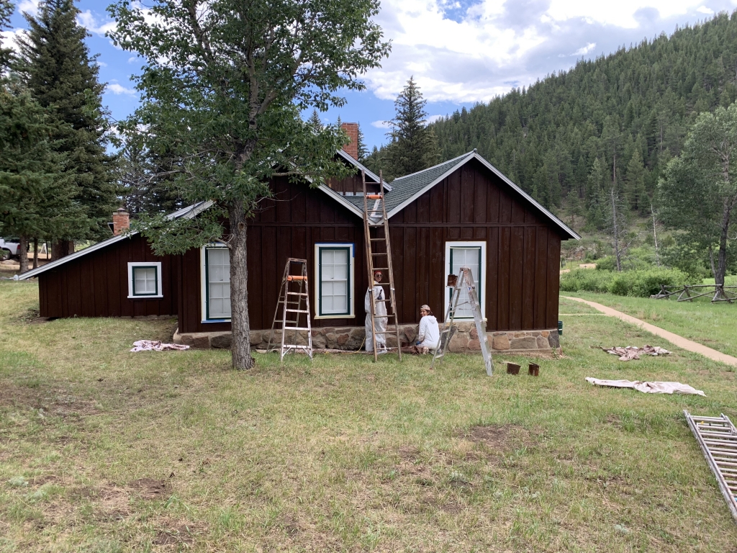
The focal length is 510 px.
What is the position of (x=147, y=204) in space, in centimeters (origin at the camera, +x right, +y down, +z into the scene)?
(-1569, -513, 3588)

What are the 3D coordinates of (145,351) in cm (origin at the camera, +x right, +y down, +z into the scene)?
(-494, 166, 1120)

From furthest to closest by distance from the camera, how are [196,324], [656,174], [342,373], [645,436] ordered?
[656,174] → [196,324] → [342,373] → [645,436]

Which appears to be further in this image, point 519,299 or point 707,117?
point 707,117

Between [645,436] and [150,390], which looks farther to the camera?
[150,390]

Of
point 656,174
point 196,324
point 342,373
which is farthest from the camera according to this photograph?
point 656,174

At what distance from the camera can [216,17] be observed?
901 cm

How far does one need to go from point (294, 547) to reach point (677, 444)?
5.26 metres

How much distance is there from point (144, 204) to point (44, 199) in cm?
3109

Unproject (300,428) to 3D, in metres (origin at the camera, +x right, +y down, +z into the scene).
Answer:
(-0.91, 2.02, 6.73)

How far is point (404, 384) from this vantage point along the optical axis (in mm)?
9367

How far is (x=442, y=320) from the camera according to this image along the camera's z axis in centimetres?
1318

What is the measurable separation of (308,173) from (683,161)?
31924mm

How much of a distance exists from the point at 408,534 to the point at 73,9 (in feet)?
94.1

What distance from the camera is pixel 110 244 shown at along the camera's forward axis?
1516cm

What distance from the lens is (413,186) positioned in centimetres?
1398

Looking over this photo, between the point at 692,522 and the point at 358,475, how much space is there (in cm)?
317

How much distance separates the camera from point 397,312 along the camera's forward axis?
42.0ft

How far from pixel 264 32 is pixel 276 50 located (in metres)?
0.36

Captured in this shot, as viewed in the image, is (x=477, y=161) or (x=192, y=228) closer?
(x=192, y=228)

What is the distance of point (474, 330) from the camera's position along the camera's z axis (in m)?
13.2

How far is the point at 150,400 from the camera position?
7738 mm

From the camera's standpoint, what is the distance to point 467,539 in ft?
13.9
